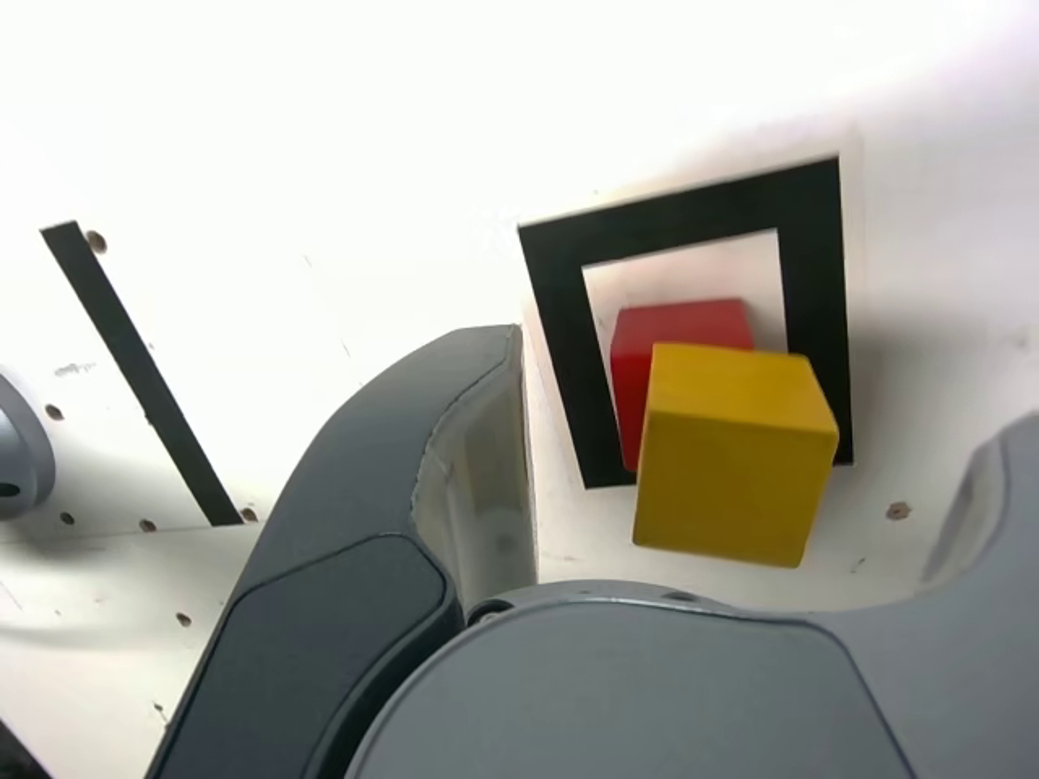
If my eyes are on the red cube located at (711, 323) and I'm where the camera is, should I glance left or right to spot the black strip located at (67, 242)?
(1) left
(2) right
1
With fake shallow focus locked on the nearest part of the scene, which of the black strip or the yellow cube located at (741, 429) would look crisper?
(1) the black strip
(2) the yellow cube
2
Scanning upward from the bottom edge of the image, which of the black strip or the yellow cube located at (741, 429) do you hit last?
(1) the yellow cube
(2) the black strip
2
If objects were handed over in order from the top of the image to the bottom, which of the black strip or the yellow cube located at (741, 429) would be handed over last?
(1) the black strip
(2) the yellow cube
2
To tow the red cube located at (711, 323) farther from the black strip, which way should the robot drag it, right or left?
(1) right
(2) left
1
